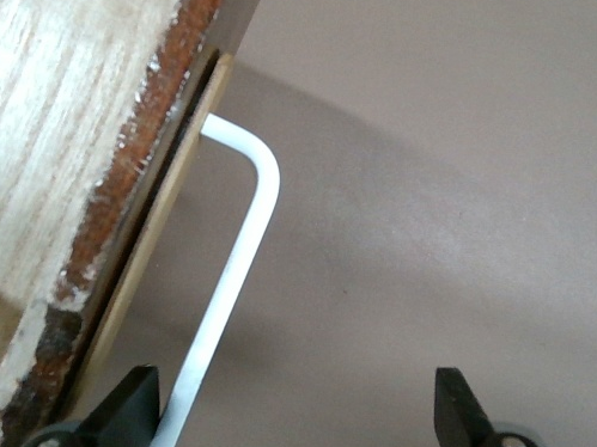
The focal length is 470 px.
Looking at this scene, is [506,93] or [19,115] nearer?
[19,115]

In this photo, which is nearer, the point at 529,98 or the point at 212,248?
the point at 212,248

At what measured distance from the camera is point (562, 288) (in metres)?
0.314

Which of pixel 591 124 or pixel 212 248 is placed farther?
pixel 591 124

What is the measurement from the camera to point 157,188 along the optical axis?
129 millimetres

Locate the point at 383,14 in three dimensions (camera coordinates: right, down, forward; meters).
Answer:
(0.057, -0.141, 0.306)

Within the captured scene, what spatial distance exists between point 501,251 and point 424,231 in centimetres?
5.8

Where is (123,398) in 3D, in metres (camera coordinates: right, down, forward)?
(-0.048, 0.048, 0.130)

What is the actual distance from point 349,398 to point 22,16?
26.3cm

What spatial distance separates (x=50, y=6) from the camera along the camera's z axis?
0.182m

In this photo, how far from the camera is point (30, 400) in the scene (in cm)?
11.4

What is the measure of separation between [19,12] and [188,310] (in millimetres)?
175

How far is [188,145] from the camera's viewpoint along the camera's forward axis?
13.6 cm

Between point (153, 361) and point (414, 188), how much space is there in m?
0.197

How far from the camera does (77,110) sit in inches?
7.12

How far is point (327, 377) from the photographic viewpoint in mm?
295

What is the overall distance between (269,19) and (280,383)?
23.1 centimetres

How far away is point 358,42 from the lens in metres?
0.303

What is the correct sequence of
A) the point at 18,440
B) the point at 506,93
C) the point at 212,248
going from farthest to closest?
the point at 506,93
the point at 212,248
the point at 18,440

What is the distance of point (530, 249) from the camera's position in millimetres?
312

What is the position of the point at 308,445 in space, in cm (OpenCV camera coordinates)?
(0.6, 14.0, 29.3)

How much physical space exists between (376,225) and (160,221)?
18.4cm

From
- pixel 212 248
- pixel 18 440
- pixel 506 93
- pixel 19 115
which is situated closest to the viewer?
pixel 18 440
